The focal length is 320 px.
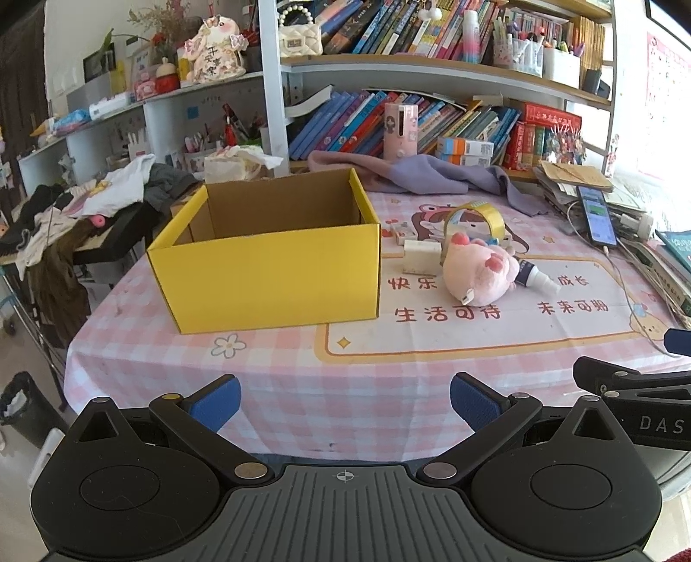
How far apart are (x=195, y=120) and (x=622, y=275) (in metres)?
1.294

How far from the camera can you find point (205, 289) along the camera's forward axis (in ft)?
1.055

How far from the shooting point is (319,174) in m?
0.460

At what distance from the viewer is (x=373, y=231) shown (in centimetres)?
29.9

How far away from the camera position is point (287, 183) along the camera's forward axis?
1.528ft

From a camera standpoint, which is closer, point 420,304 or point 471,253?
point 471,253

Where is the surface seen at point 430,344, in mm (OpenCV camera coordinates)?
(89, 50, 337)

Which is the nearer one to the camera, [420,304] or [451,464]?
[451,464]

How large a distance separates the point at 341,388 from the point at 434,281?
202 millimetres

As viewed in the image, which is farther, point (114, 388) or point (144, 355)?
point (114, 388)

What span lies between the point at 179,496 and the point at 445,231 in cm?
45.7

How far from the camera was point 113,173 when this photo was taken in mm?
689

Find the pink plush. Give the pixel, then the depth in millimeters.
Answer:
(480, 270), 335 millimeters

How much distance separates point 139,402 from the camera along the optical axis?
36.7cm

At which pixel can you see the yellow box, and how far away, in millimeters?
[268, 264], 310 millimeters

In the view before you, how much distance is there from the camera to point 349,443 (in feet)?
1.249

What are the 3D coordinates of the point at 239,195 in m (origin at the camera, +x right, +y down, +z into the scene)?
(-0.169, -0.163, 0.471)

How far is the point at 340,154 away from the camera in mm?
688

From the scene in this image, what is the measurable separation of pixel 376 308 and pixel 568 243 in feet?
1.481
